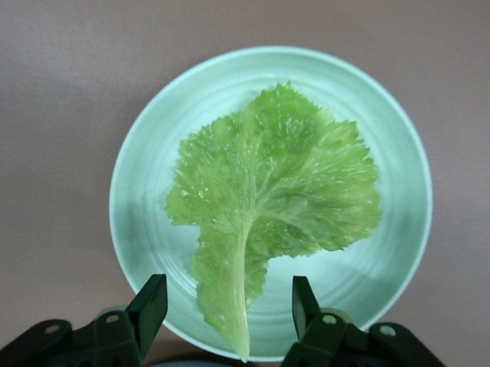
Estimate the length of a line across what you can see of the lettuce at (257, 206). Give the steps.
Actual size: about 13.8 cm
Opposite edges: (191, 273), (342, 122)
Apparent size = sqrt((342 - 191)^2 + (273 - 122)^2) = 214 px
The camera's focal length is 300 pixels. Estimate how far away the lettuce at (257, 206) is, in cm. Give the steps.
Depth = focal length * actual size / apparent size = 300 * 13.8 / 214 = 19.3 cm
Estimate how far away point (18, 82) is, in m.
0.188
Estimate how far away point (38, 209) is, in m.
0.202
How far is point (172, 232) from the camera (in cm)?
19.8
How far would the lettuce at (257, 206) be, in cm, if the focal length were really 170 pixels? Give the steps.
Depth = focal length * actual size / apparent size = 170 * 13.8 / 214 = 11.0 cm
